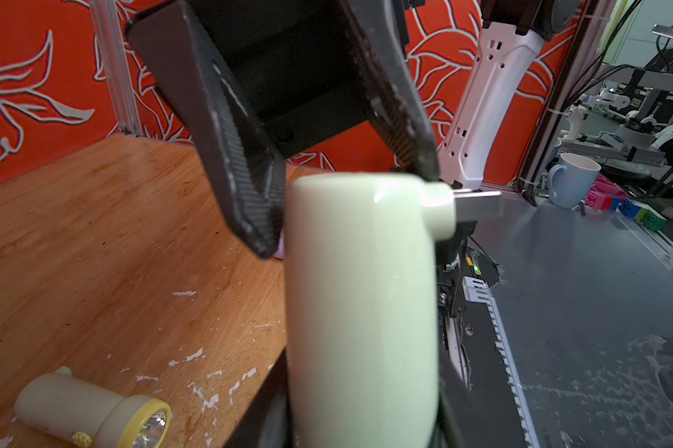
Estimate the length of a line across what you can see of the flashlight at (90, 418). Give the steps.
Physical span ≈ 12.4 cm
Opposite edges: (20, 393), (161, 443)
Span in the image = √((161 − 20)² + (443 − 393)²) = 150 px
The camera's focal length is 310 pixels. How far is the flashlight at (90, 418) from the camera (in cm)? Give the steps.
Depth = focal length × physical span / span in the image = 310 × 12.4 / 150 = 25.6 cm
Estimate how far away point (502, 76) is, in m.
0.36
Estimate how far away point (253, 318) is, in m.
0.38
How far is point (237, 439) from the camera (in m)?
0.06
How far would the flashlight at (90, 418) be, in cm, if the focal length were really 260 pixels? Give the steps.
Depth = focal length × physical span / span in the image = 260 × 12.4 / 150 = 21.5 cm
